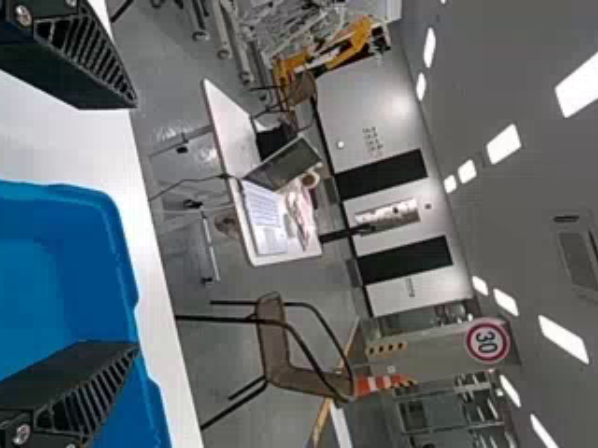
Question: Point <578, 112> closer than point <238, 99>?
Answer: Yes

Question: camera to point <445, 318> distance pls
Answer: 31.0 feet

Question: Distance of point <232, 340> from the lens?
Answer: 8.4 feet

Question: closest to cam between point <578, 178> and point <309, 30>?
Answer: Point <578, 178>

